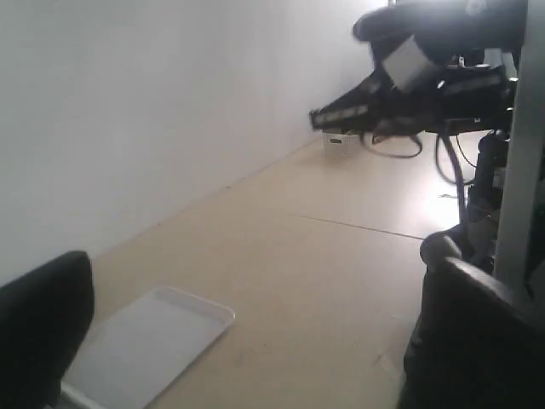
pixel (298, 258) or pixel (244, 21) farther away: Pixel (244, 21)
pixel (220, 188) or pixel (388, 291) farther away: Pixel (220, 188)
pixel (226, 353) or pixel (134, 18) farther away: Pixel (134, 18)
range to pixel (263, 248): 912 millimetres
